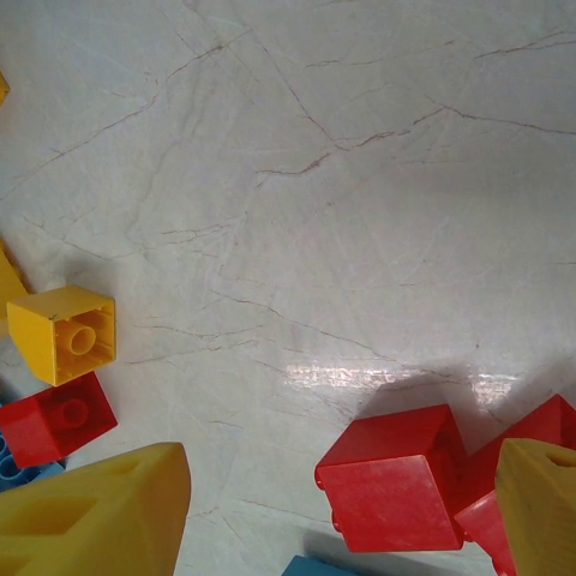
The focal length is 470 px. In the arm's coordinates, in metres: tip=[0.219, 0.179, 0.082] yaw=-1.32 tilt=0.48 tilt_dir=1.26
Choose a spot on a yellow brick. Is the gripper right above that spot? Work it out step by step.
Yellow brick: pixel (64, 327)
Going straight down, the gripper lands at: (429, 351)
Error right in the image: about -0.148 m
Error up in the image: about 0.000 m
Image right, in the arm's axes = (cos(yaw), sin(yaw)) = (cos(-1.32), sin(-1.32)) = (0.248, -0.969)
Image up, in the arm's axes = (-sin(yaw), cos(yaw)) = (0.969, 0.248)
Move = error right * image right + error up * image up = -0.148 * (0.248, -0.969) + 0.000 * (0.969, 0.248) = (-0.037, 0.143) m
Goal = tip + move = (0.219, 0.179) + (-0.037, 0.143) = (0.182, 0.322) m
Distance to move = sqrt((-0.037)^2 + 0.143^2) = 0.148 m
Lined up (within 0.02 m)? 0.148 >= 0.02, so no
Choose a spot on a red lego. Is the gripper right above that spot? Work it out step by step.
Red lego: pixel (47, 425)
Going straight down, the gripper lands at: (429, 351)
Error right in the image: about -0.164 m
Error up in the image: about -0.047 m
Image right, in the arm's axes = (cos(yaw), sin(yaw)) = (cos(-1.32), sin(-1.32)) = (0.248, -0.969)
Image up, in the arm's axes = (-sin(yaw), cos(yaw)) = (0.969, 0.248)
Move = error right * image right + error up * image up = -0.164 * (0.248, -0.969) + (-0.047) * (0.969, 0.248) = (-0.086, 0.147) m
Goal = tip + move = (0.219, 0.179) + (-0.086, 0.147) = (0.133, 0.326) m
Distance to move = sqrt((-0.086)^2 + 0.147^2) = 0.170 m
Lined up (within 0.02 m)? 0.170 >= 0.02, so no
